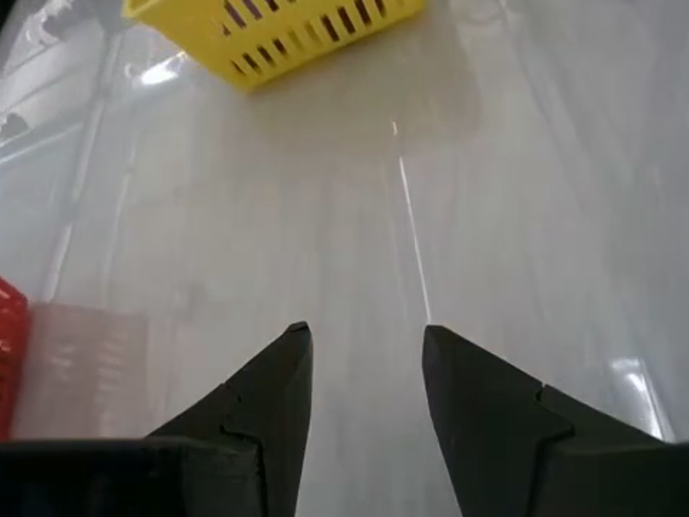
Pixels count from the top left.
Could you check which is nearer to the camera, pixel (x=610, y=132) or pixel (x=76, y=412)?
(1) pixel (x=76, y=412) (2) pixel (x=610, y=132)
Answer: 2
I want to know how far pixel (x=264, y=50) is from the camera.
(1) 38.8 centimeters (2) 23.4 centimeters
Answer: 2
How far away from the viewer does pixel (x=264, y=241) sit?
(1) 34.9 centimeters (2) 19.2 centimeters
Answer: 2
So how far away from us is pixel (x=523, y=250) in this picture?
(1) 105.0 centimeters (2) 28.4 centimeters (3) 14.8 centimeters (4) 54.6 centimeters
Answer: 3
